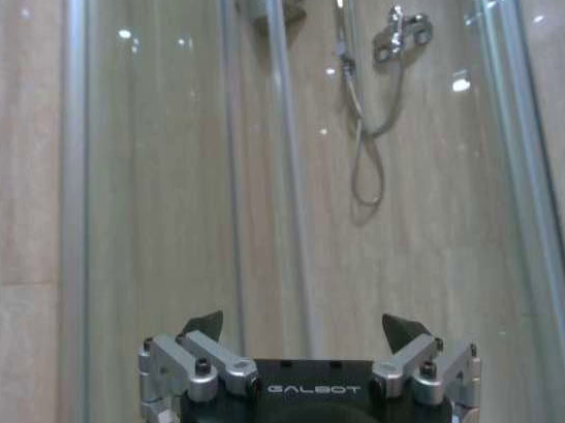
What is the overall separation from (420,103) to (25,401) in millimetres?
1198

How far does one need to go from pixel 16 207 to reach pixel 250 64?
937 mm

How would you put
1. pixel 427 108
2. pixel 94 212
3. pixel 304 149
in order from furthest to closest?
1. pixel 304 149
2. pixel 427 108
3. pixel 94 212

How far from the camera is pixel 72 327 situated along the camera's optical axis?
63.0 centimetres

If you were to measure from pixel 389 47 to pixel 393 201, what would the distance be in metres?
0.42

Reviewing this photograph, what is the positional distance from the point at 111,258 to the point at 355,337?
786mm

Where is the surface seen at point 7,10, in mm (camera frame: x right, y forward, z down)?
(-531, 657, -292)

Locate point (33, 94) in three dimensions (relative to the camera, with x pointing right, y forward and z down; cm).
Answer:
(-49.1, 66.8, -17.4)

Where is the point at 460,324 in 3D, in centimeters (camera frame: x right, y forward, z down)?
(53.9, 101.0, 25.7)

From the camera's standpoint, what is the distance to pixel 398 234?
3.703 ft

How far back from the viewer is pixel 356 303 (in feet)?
3.80

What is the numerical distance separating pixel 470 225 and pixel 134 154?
978 millimetres

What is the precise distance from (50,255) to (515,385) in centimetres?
117.2

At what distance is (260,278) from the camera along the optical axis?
118.5 centimetres

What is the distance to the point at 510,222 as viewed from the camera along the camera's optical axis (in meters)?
0.99

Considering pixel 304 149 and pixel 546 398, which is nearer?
pixel 546 398

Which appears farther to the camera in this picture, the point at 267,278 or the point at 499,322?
the point at 267,278

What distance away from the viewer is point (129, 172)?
807 mm

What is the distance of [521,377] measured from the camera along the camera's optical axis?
0.93m

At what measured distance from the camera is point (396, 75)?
1.20 meters

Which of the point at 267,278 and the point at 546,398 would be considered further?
the point at 267,278

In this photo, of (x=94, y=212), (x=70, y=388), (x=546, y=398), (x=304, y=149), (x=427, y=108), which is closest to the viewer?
(x=70, y=388)

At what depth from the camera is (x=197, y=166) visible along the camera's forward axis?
0.91 metres
